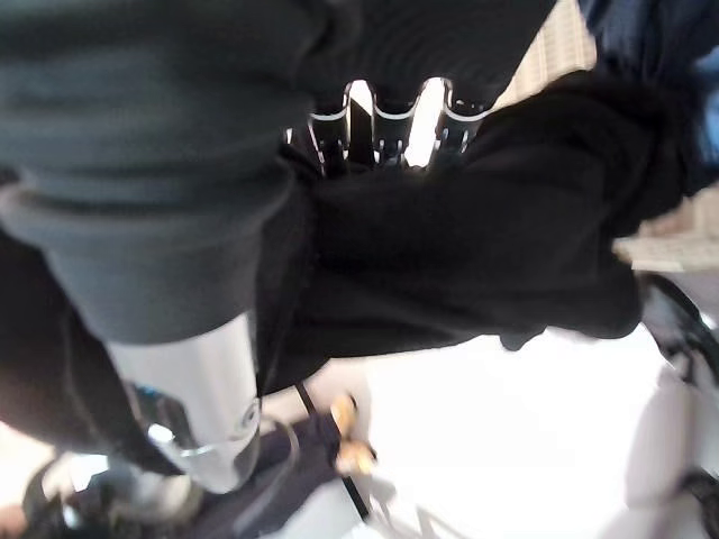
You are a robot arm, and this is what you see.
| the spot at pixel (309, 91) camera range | 6.8 centimetres |
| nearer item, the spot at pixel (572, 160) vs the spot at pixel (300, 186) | the spot at pixel (300, 186) |
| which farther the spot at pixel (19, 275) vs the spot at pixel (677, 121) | the spot at pixel (677, 121) |
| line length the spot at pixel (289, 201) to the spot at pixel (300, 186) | 1.0 centimetres |
